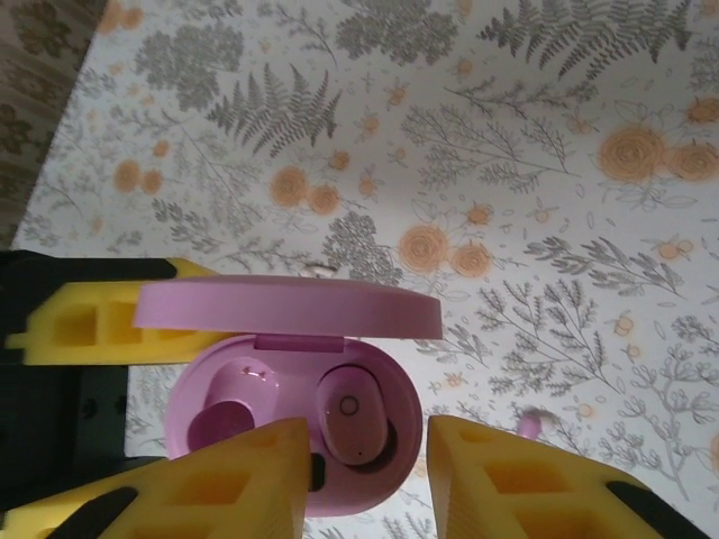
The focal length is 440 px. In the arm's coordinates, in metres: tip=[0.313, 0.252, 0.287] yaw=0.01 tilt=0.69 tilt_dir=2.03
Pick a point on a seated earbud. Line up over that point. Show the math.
Seated earbud: at (351, 421)
Spot straight below the gripper: (374, 432)
Error right in the image ≈ -0.005 m
Error up in the image ≈ 0.002 m
Image right, in the arm's axes = (cos(yaw), sin(yaw)) = (cos(0.01), sin(0.01)) = (1.000, 0.010)
Image up, in the arm's axes = (-sin(yaw), cos(yaw)) = (-0.010, 1.000)
Move = error right × image right + error up × image up = -0.005 × (1.000, 0.010) + 0.002 × (-0.010, 1.000) = (-0.005, 0.002) m
Target = tip + move = (0.313, 0.252) + (-0.005, 0.002) = (0.308, 0.254) m
Distance to move = √((-0.005)² + 0.002²) = 0.005 m
Lined up already (within 0.02 m)? 0.005 < 0.02, so yes
